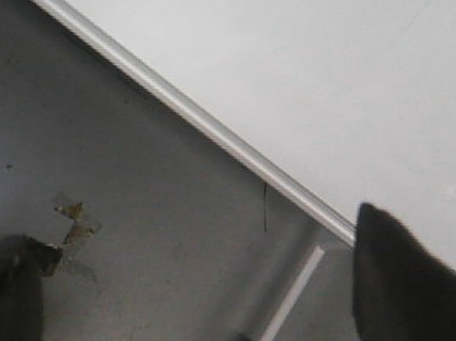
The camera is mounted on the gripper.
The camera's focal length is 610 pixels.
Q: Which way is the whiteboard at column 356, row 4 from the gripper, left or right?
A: right
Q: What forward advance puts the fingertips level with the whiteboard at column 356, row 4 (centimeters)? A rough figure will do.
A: 25
